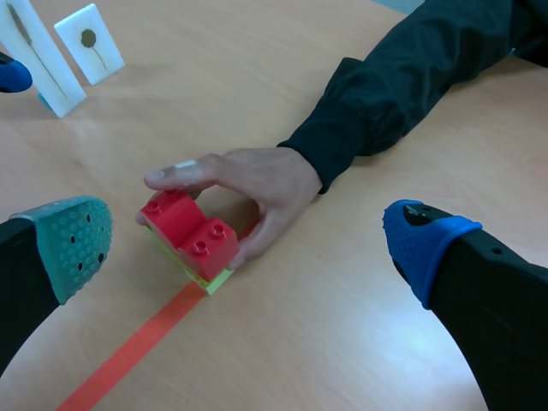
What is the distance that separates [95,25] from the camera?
43.4 centimetres

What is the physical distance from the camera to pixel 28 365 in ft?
0.901

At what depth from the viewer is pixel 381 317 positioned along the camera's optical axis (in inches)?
11.43

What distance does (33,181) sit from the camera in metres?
0.377

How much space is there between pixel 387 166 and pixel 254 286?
7.89 inches

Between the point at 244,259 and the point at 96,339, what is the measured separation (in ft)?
0.470

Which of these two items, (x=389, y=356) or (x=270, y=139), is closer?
(x=389, y=356)

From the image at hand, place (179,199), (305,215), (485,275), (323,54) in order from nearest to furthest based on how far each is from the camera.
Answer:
(485,275) < (179,199) < (305,215) < (323,54)

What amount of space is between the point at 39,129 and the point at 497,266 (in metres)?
0.511

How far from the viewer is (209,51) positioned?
0.506 m

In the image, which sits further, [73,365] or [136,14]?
[136,14]

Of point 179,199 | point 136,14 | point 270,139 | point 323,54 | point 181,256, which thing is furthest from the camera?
point 136,14

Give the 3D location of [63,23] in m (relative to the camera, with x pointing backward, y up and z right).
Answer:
(-0.407, 0.222, -0.266)

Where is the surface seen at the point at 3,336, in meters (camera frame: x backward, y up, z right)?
(-0.075, -0.030, -0.063)

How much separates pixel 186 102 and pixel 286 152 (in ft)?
0.658

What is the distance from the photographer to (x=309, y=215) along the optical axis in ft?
1.140

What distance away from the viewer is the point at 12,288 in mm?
76

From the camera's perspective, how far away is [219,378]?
10.51 inches

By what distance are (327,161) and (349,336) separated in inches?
6.33

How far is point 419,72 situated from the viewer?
0.357m

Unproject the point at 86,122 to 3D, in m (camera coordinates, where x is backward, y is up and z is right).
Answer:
(-0.429, 0.106, -0.249)

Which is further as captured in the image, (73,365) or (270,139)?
(270,139)

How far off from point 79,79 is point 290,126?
31.9cm
